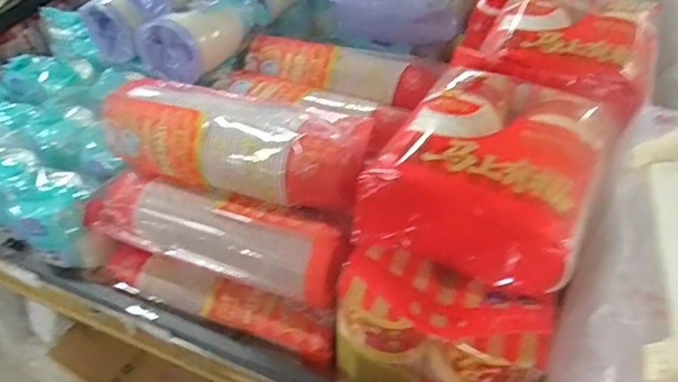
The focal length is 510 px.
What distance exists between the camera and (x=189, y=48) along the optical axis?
934 mm

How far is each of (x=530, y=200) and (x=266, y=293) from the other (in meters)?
0.39

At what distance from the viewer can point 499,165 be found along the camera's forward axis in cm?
55.6

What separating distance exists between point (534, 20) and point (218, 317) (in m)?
0.65

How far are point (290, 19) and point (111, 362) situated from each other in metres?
0.90

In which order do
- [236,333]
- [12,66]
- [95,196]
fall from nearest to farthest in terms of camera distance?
[236,333]
[95,196]
[12,66]

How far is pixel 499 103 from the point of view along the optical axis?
2.208 ft

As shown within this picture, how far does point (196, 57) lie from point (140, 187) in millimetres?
291

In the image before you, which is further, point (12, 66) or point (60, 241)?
point (12, 66)

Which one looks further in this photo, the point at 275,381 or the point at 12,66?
the point at 12,66

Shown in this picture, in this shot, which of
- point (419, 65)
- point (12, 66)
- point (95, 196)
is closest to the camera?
point (95, 196)

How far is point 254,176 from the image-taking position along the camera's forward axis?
67.2cm

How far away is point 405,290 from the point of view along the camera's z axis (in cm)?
57.2

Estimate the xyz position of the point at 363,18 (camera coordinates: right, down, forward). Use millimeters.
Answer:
(50, -353, 1052)

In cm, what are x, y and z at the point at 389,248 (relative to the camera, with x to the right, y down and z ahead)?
(5.8, 6.7, 59.6)

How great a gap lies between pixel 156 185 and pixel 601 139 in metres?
0.61

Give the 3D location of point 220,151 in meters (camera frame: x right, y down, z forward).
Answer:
(-0.160, -0.054, 0.694)

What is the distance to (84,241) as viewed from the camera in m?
0.81

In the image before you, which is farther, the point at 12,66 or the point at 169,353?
the point at 12,66

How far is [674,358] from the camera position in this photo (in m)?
0.40

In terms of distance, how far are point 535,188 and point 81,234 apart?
66.2 cm

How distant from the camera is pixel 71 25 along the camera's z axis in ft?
3.80

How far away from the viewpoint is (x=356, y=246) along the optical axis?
0.59 meters
